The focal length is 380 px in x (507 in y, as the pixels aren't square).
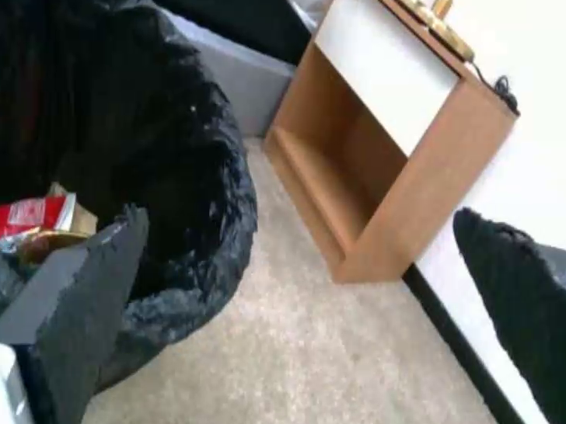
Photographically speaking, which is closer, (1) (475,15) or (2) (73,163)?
(2) (73,163)

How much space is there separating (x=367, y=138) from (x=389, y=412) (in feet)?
2.290

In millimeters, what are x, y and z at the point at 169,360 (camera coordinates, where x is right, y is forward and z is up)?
(-162, 533, -160)

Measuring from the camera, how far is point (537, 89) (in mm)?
960

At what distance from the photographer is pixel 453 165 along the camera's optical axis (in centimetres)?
90.1

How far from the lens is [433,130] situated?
77.3 centimetres

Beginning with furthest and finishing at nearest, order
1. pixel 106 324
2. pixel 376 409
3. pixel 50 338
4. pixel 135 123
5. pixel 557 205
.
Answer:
pixel 557 205, pixel 376 409, pixel 135 123, pixel 106 324, pixel 50 338

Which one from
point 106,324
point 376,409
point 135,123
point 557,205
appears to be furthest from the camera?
point 557,205

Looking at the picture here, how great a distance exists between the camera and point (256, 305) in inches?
27.89

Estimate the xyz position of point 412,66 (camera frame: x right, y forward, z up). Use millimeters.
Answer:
(268, 802, 227)

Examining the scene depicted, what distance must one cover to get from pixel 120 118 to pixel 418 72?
0.617 metres

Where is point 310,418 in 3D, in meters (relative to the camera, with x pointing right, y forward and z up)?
(0.044, 0.614, -0.253)

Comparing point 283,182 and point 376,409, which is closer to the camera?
point 376,409

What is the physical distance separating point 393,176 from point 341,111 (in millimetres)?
223

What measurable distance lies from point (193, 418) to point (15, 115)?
13.46 inches

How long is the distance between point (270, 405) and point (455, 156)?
0.604 m

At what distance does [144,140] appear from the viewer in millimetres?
397

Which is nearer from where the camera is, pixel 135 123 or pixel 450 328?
pixel 135 123

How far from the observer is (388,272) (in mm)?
1039

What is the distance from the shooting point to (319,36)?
99.5 centimetres

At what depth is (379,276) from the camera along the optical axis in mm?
1018

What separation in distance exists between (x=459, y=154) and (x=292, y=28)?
49.0 centimetres

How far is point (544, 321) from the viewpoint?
0.088m
